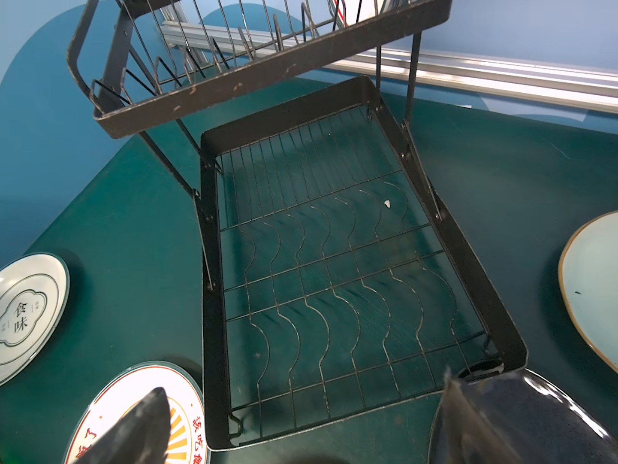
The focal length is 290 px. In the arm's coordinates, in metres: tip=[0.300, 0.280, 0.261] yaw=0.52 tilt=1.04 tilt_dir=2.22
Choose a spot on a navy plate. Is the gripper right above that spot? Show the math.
Navy plate: pixel (530, 444)
Where the gripper would land: (345, 417)
Offset right in the image ≈ 0.059 m
Offset up in the image ≈ -0.011 m
Image right, in the arm's axes = (cos(yaw), sin(yaw)) = (cos(0.52), sin(0.52)) = (0.868, 0.497)
Image up, in the arm's axes = (-sin(yaw), cos(yaw)) = (-0.497, 0.868)
Move = offset right * image right + offset up * image up = 0.059 * (0.868, 0.497) + (-0.011) * (-0.497, 0.868) = (0.057, 0.020) m
Target = tip + move = (0.300, 0.280) + (0.057, 0.020) = (0.357, 0.300) m
Length of the move = sqrt(0.057^2 + 0.020^2) = 0.060 m
Lined up (within 0.02 m)? 0.060 >= 0.02, so no
